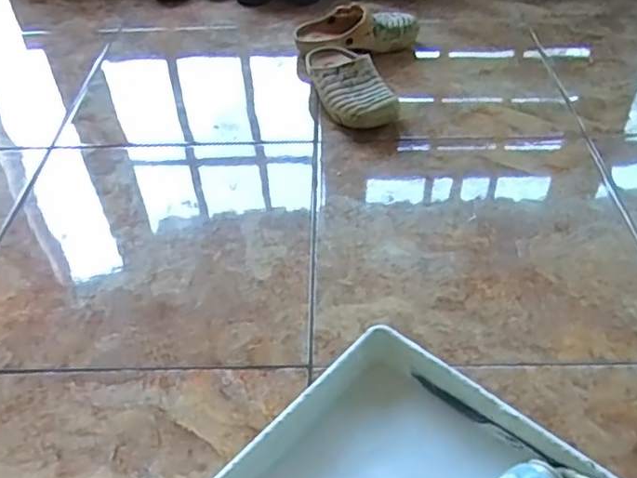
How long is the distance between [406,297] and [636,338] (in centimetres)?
24.4

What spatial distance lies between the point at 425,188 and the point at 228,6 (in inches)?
27.73

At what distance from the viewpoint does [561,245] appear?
73.9 centimetres

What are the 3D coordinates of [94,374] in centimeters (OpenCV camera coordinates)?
(-23.0, 13.9, 63.3)

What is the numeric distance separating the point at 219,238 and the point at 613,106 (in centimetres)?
65.8

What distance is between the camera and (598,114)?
0.945m

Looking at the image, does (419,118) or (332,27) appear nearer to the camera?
(419,118)

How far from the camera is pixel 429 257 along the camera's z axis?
0.737 meters

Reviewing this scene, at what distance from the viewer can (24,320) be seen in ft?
2.272

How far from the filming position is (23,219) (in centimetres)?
80.7

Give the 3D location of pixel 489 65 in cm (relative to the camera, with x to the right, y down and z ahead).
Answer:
(30.1, -30.5, 107.5)

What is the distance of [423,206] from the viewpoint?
803 mm

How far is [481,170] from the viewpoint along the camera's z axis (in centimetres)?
84.8

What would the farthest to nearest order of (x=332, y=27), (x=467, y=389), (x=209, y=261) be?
(x=332, y=27), (x=209, y=261), (x=467, y=389)

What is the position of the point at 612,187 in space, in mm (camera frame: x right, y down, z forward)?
(392, -69, 811)

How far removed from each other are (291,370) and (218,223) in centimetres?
25.0

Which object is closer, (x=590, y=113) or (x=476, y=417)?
(x=476, y=417)

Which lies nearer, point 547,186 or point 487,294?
point 487,294

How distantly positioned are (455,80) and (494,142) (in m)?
0.185

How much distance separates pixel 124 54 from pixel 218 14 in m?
0.215

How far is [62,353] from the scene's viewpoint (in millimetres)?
655

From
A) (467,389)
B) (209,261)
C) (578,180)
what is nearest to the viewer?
(467,389)

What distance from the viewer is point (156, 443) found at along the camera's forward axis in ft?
1.893
